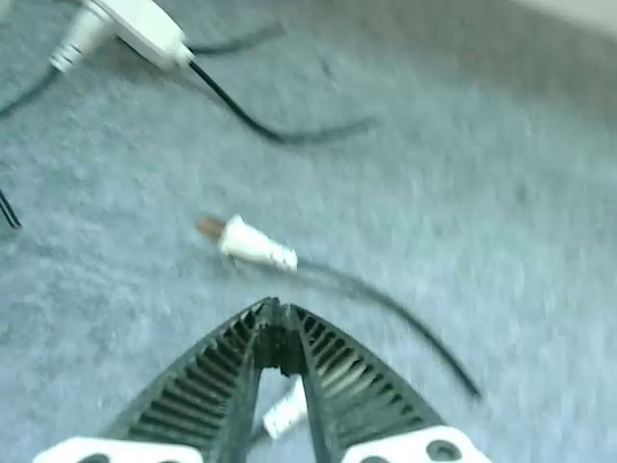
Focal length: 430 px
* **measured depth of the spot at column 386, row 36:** 29.1 centimeters
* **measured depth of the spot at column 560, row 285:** 27.0 centimeters
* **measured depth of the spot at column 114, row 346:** 20.5 centimeters
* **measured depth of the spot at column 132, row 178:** 22.9 centimeters
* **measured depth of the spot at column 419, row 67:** 29.0 centimeters
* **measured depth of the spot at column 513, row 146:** 29.1 centimeters
